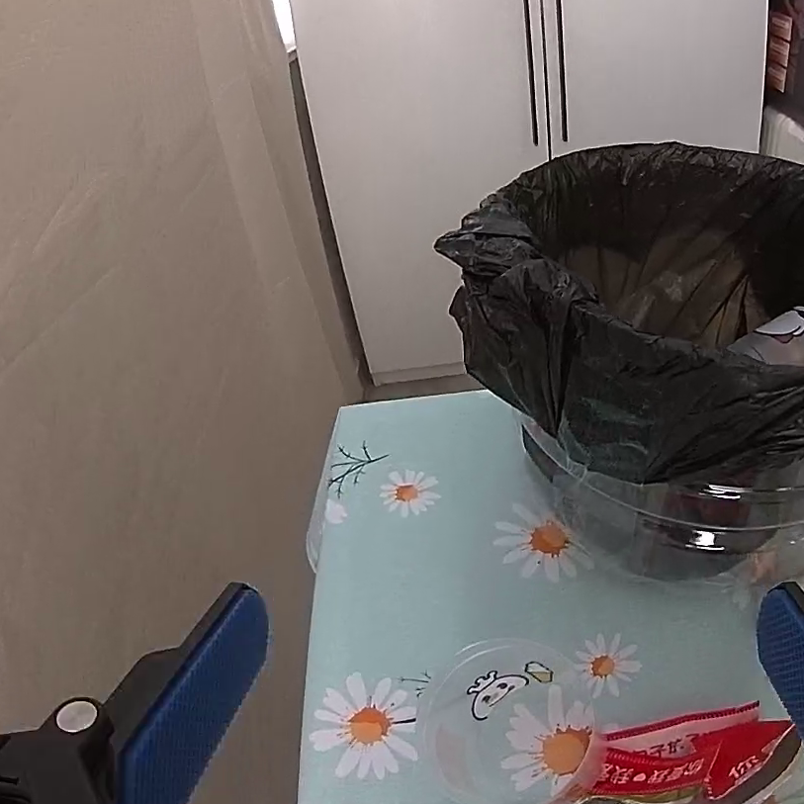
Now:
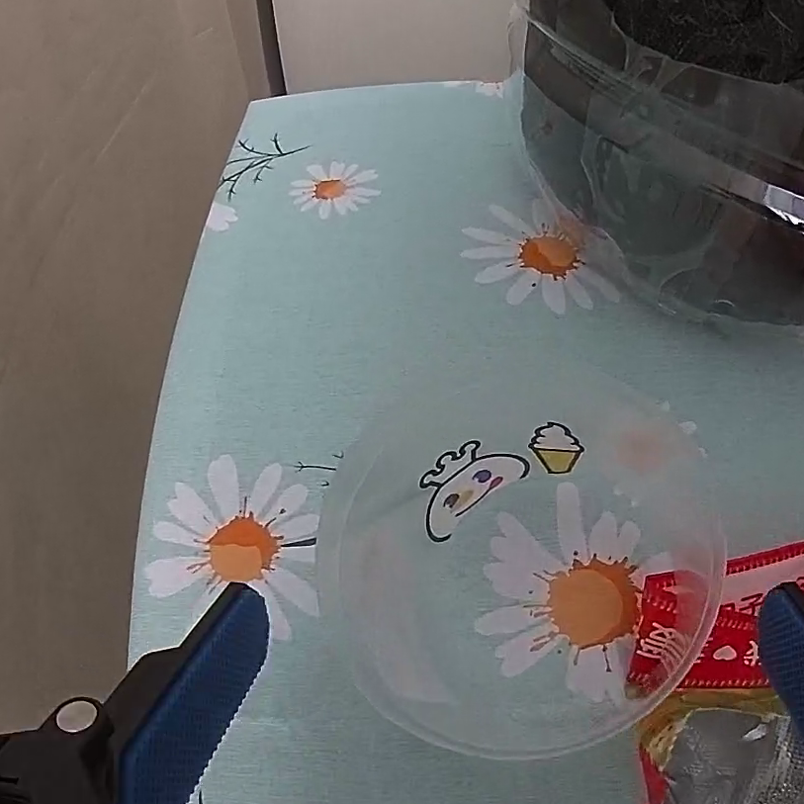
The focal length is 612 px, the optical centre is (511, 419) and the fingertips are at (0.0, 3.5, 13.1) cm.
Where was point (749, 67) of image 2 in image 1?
[625, 477]
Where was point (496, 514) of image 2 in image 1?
[513, 705]
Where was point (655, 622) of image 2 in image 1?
[598, 760]
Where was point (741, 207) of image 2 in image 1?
[642, 534]
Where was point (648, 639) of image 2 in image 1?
[598, 769]
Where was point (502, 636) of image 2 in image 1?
[516, 769]
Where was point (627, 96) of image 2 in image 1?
[571, 478]
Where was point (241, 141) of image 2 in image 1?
[339, 446]
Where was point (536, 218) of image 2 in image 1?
[541, 512]
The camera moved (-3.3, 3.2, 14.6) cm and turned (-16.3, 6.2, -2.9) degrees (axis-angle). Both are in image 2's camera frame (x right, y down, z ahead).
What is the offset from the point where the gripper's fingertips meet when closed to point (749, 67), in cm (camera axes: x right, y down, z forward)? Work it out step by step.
Match in image 1: (625, 477)
Lens distortion: too large to triangulate
Depth by eye ≈ 11.6 cm
Right of the camera ≈ 5.5 cm
Down from the camera ≈ -8.1 cm
Offset = (right, down, depth) − fingertips = (5.5, -8.1, 11.6) − (0.0, 3.5, 13.1) = (5.5, -11.6, -1.5) cm
Would the fingertips close on that exact spot? no
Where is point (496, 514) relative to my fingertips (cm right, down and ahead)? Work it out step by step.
Match in image 1: (513, 705)
Lens distortion: large, but it mostly cancels out here
With the camera's turn undone = (513, 705) rotated by (16.3, -6.2, 2.9) degrees = (440, 512)
Parallax in x = 440 − 496 = -56 px
Pixels from centre = 440 − 511 = -71 px
Depth = (focal length × move right − pixels from centre × move ahead) / parallax = (612 × (-3.3) − (-71) × 14.6) / (-56) = (-2019.6 − (-1036.6)) / (-56) = -983 / (-56) = 17.6 cm
Right of the camera = (x − centre x) × depth / focal length = (496 − 511) × 17.6 / 612 = -0.4 cm
Down from the camera = (y − centre y) × depth / focal length = (514 − 419) × 17.6 / 612 = 2.7 cm
Offset = (right, down, depth) − fingertips = (-0.4, 2.7, 17.6) − (0.0, 3.5, 13.1) = (-0.4, -0.8, 4.5) cm
Would the fingertips close on that exact spot? no
